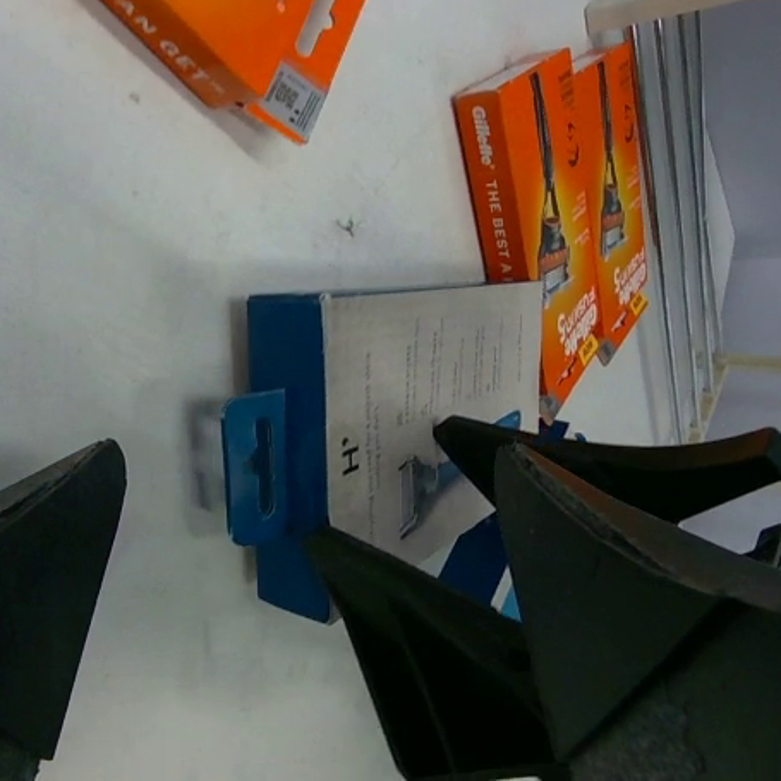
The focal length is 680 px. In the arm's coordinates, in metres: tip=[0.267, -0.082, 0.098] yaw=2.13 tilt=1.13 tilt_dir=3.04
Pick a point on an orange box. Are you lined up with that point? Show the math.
Orange box: pixel (225, 21)
Going straight down, the gripper lands at: (94, 415)
Gap right in the picture ≈ 0.027 m
Gap up in the picture ≈ 0.115 m
Picture right, in the arm's axes = (cos(yaw), sin(yaw)) = (cos(2.13), sin(2.13)) = (-0.531, 0.848)
Picture up, in the arm's axes = (-sin(yaw), cos(yaw)) = (-0.848, -0.531)
Move = gap right × picture right + gap up × picture up = 0.027 × (-0.531, 0.848) + 0.115 × (-0.848, -0.531) = (-0.112, -0.038) m
New position = tip + move = (0.267, -0.082) + (-0.112, -0.038) = (0.155, -0.120) m
Distance to move = √((-0.112)² + (-0.038)²) = 0.118 m
Lined up (within 0.02 m)? 0.118 ≥ 0.02, so no
